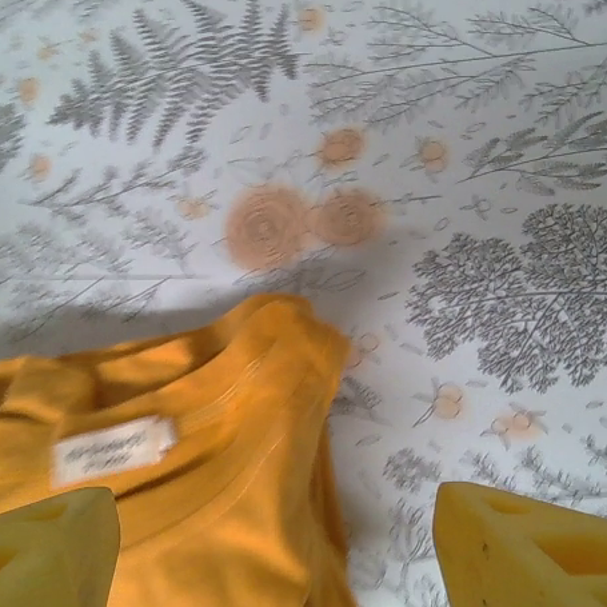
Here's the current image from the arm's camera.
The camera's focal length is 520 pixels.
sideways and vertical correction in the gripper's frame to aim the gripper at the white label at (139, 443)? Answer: Go 49 mm to the left and 55 mm down.
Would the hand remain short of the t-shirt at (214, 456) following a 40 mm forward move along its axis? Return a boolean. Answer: True
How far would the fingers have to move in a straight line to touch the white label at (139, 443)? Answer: It measures 113 mm.
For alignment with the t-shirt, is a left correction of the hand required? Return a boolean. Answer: True
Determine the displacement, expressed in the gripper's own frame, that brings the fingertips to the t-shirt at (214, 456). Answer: Measured from the fingertips in the tool frame, the t-shirt at (214, 456) lies 21 mm to the left, 57 mm down and 81 mm forward.
